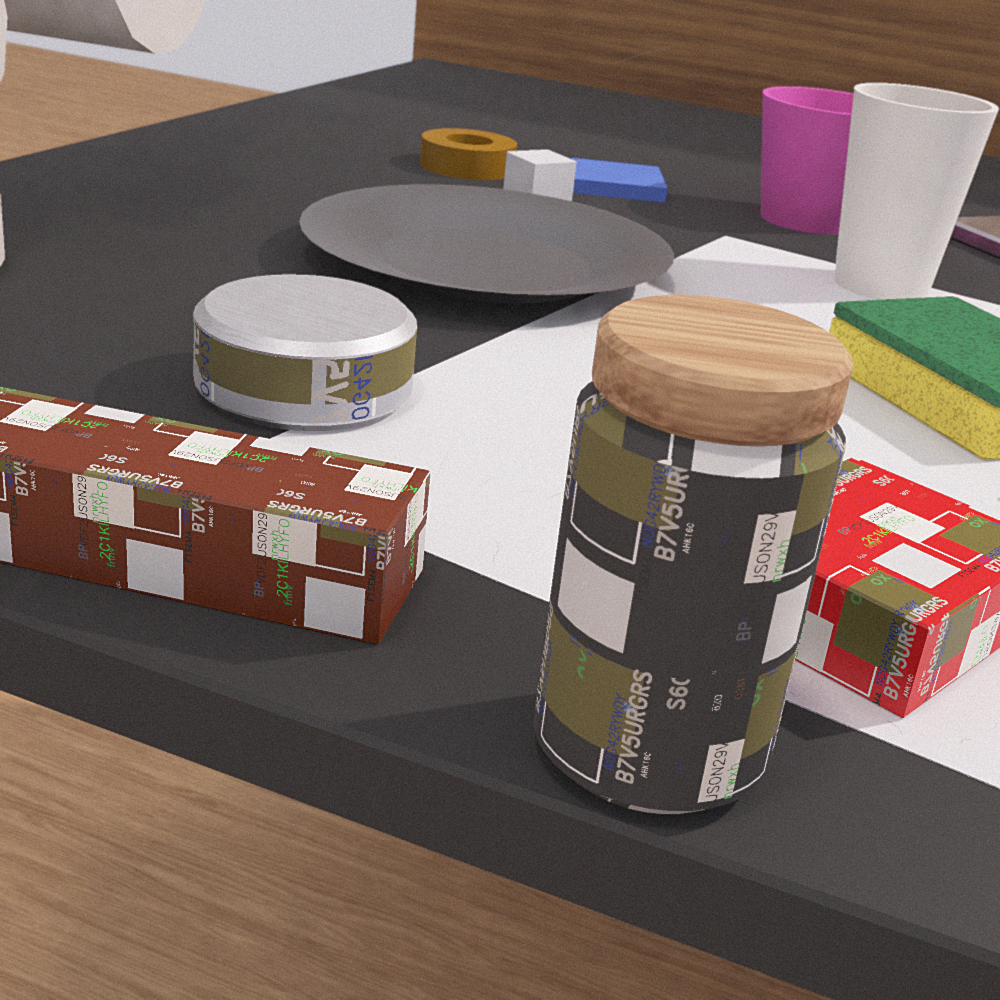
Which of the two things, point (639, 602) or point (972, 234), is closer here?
point (639, 602)

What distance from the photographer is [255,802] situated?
5.330 feet

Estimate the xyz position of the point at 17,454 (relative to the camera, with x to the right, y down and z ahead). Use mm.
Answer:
(-136, -13, 376)

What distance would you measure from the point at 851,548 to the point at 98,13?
1.450 feet

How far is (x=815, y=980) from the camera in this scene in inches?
12.18

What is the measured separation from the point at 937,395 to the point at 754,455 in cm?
30.6

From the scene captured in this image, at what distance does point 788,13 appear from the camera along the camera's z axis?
1.140 m

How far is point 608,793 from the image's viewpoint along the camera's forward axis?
313mm

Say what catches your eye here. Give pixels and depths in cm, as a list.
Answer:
- box [901,589]: 36.8 cm
- block [540,173]: 79.4 cm

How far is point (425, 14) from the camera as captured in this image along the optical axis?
126.4 centimetres

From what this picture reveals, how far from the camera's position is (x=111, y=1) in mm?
609

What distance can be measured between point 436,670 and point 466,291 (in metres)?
0.306

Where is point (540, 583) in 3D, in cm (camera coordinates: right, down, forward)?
(1.3, 2.6, 41.1)

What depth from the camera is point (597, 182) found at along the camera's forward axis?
2.814ft

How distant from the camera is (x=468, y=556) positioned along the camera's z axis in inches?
16.59

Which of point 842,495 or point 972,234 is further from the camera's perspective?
point 972,234

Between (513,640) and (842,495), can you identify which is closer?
(513,640)

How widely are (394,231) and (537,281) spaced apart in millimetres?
97
